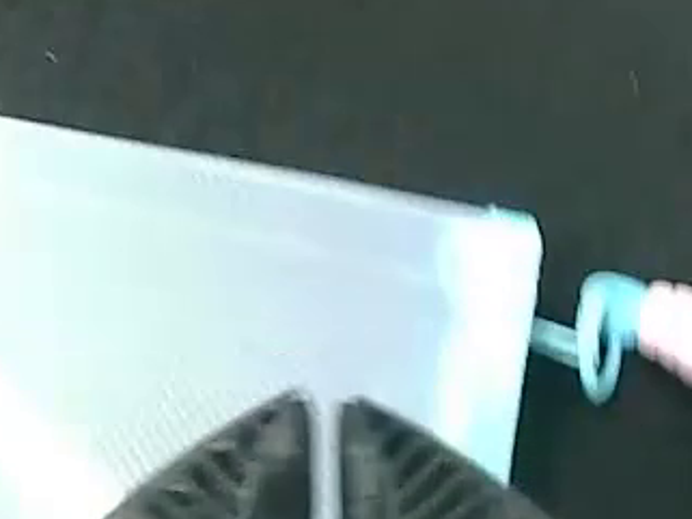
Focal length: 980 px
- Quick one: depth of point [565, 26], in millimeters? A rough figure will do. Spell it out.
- Two hundred forty-five millimetres.
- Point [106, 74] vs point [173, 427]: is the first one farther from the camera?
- Yes.
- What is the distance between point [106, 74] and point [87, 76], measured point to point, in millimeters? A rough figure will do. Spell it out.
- Four millimetres.
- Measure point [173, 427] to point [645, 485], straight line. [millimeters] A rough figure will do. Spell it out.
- One hundred millimetres.
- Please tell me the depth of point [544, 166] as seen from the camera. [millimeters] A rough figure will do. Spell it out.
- Two hundred thirty millimetres.
